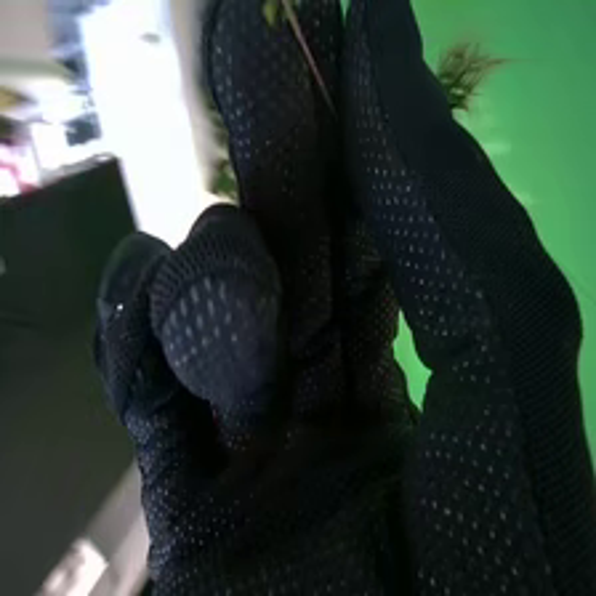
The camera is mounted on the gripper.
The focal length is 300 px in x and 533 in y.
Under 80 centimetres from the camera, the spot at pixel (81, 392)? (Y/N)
Y
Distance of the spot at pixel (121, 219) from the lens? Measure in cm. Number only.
62.6
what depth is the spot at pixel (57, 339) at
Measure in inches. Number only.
20.2
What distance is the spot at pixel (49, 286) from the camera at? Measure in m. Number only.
0.512
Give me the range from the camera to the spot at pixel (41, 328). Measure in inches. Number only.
19.5
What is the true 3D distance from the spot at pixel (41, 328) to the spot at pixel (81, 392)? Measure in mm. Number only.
86
